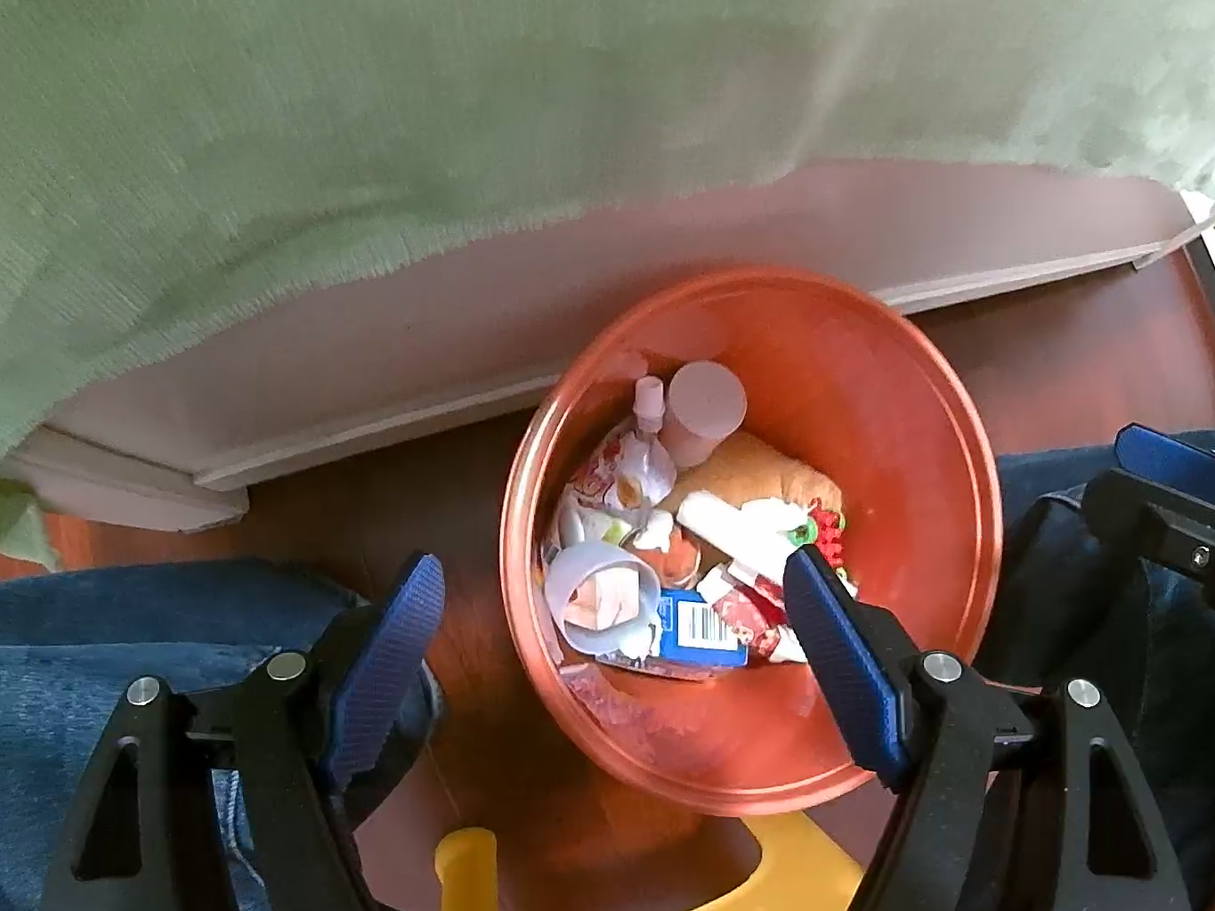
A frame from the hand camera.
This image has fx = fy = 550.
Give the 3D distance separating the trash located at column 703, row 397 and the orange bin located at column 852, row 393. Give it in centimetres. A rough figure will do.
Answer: From the trash located at column 703, row 397 to the orange bin located at column 852, row 393 it is 9 cm.
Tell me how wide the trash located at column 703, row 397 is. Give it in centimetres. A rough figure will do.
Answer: The real-world width of the trash located at column 703, row 397 is close to 6 cm.
